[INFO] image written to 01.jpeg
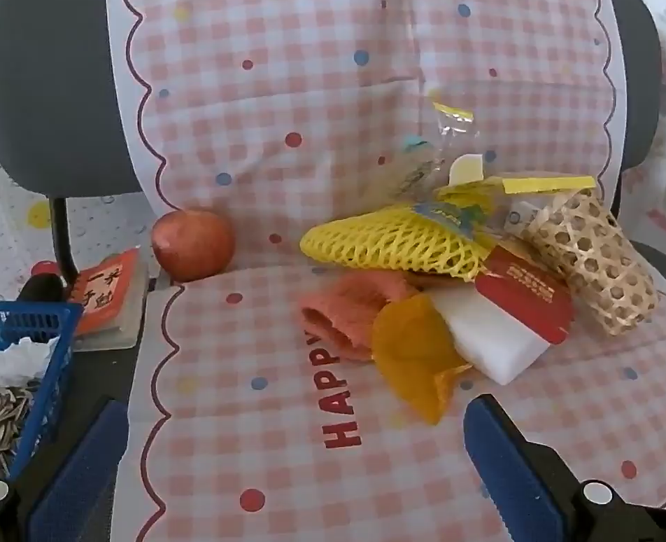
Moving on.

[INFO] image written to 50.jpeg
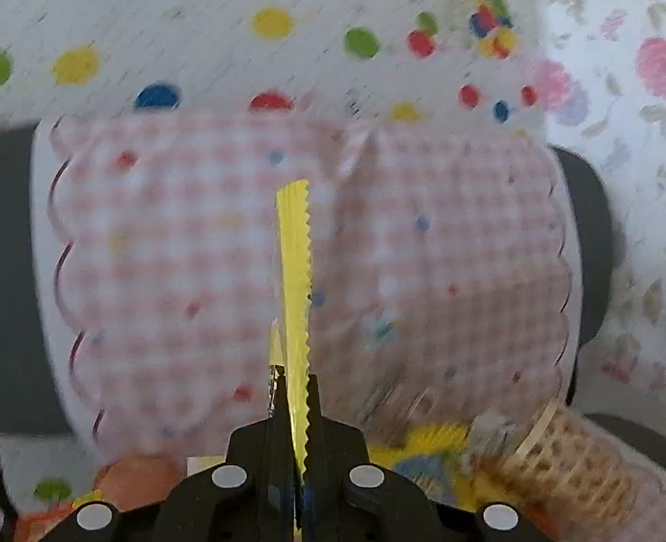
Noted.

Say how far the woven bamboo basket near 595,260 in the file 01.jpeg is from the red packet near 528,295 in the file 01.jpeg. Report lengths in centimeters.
about 9.9 cm

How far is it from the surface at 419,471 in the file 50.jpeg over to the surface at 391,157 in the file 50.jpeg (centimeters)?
about 27.8 cm

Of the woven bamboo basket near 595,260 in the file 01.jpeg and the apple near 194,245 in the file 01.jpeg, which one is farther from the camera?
the apple

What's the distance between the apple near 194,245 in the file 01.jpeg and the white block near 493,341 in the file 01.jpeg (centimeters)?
about 27.3 cm

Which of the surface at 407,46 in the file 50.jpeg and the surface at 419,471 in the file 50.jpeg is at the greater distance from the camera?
the surface at 407,46 in the file 50.jpeg

